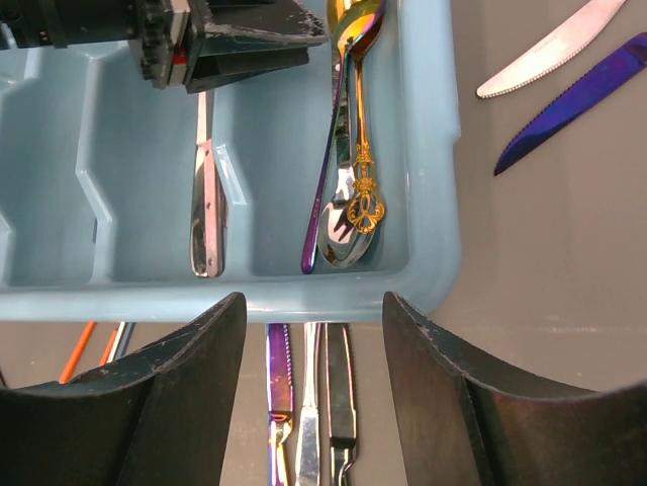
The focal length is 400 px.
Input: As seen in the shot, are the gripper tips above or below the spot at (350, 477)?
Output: In the shot, the gripper tips are above the spot at (350, 477).
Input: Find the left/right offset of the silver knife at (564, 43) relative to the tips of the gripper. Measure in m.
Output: 0.163 metres right, roughly.
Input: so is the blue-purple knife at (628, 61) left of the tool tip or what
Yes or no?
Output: No.
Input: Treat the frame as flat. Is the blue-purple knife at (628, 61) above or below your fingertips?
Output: In the frame, the blue-purple knife at (628, 61) is above the fingertips.
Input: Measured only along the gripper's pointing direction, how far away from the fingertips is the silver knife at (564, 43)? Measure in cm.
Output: About 18.7 centimetres along the axis.
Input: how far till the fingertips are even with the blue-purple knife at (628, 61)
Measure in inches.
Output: 6.4 inches.
